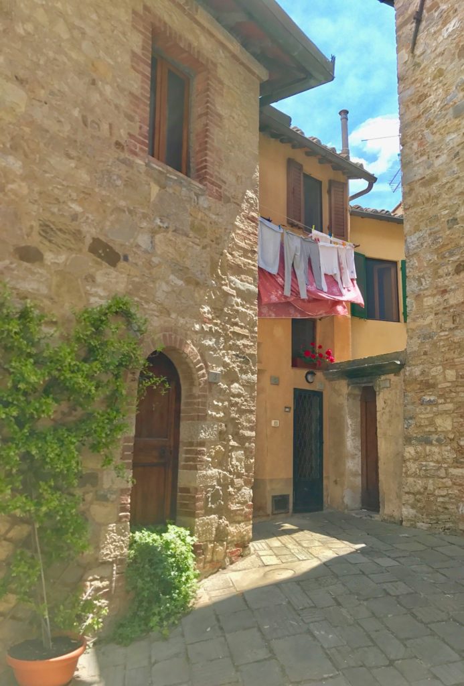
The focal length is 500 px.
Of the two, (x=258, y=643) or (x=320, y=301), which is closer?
(x=258, y=643)

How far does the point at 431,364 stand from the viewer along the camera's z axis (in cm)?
706

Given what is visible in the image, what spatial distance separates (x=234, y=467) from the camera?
209 inches

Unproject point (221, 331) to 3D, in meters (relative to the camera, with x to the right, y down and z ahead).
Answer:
(-0.11, -0.12, 5.34)

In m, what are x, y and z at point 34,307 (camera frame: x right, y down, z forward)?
(-1.45, -0.26, 3.66)

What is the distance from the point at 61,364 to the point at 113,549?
1.60 meters

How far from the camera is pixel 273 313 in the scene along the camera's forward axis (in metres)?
7.74

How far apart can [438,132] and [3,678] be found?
812 cm

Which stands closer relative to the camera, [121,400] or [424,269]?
[121,400]

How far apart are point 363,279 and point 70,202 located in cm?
766

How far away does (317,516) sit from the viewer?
816cm

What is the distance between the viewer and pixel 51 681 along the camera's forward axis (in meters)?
3.03

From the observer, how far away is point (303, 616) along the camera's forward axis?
4.00m

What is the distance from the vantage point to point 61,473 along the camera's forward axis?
3.56m

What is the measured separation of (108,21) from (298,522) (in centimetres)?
675

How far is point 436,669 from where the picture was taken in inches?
128

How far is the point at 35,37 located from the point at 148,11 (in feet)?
5.04

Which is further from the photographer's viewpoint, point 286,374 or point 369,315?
point 369,315

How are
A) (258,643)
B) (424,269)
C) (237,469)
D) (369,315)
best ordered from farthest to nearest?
(369,315) → (424,269) → (237,469) → (258,643)

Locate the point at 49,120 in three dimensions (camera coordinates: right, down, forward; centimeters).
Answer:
(-148, -180, 405)

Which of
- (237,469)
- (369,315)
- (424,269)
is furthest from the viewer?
(369,315)

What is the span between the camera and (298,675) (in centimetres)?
322

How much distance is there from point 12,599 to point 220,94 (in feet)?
17.5
